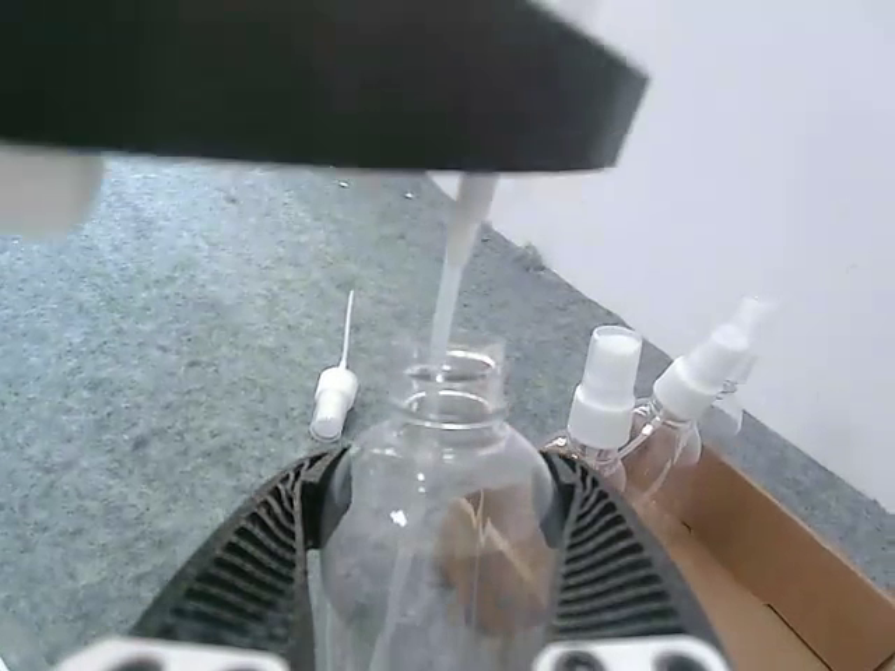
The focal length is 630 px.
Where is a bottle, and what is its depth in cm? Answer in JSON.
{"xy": [442, 513], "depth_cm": 10.4}
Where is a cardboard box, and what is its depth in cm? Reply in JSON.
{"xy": [788, 607], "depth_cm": 32.3}
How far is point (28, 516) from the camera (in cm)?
27.2
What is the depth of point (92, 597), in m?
0.25
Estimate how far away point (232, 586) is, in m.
0.08
